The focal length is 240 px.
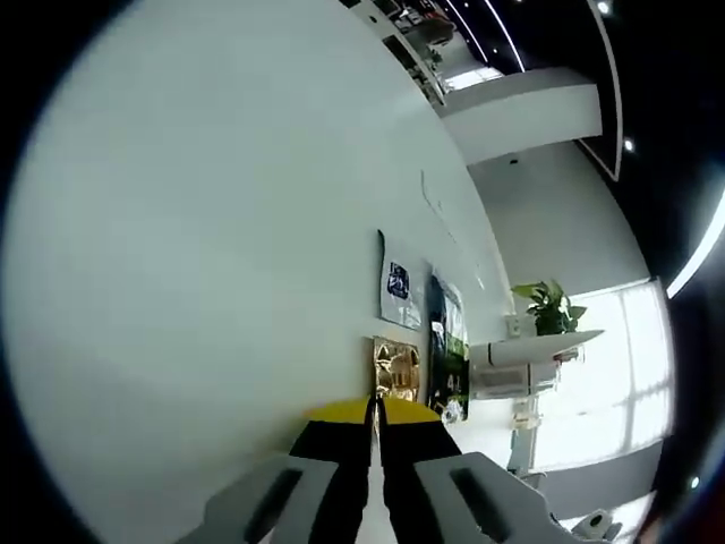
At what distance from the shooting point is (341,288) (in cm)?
12.7

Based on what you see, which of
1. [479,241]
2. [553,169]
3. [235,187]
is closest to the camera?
[235,187]

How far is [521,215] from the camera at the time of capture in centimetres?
233.0

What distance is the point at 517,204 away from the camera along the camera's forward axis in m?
2.405

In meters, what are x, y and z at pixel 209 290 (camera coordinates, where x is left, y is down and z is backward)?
(0.058, 0.001, -0.070)

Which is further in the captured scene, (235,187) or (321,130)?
(321,130)

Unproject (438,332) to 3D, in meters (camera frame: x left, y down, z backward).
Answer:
(-0.059, 0.041, -0.209)

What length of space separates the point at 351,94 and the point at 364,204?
139 millimetres

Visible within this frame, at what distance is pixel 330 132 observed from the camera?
0.144 meters

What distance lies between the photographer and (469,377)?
0.855 feet

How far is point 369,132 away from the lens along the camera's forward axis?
0.633 feet

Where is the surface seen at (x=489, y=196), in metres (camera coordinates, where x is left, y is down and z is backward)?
(-1.497, -1.167, -2.662)

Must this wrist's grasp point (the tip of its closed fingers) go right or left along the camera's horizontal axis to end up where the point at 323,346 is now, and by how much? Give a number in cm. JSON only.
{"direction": "left", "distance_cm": 2.1}

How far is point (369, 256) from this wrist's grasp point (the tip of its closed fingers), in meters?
0.076

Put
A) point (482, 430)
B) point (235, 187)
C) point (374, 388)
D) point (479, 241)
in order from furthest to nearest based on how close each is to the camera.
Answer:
point (479, 241) > point (482, 430) > point (374, 388) > point (235, 187)

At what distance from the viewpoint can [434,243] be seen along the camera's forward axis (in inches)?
10.30

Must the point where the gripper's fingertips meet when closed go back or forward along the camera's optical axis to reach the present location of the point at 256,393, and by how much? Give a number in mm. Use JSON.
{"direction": "back", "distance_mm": 48}

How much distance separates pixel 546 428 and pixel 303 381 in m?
2.503

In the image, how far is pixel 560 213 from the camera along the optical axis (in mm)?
2034

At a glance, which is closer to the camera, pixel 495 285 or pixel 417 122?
pixel 417 122

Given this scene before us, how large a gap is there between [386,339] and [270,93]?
6.88 inches

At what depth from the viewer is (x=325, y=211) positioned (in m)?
0.127

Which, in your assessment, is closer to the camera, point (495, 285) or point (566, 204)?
point (495, 285)

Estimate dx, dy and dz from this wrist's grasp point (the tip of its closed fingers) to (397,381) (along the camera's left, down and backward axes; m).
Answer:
(-0.018, 0.010, -0.021)

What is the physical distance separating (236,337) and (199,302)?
1.9 centimetres

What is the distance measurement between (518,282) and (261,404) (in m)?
2.585

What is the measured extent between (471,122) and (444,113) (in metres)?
0.287
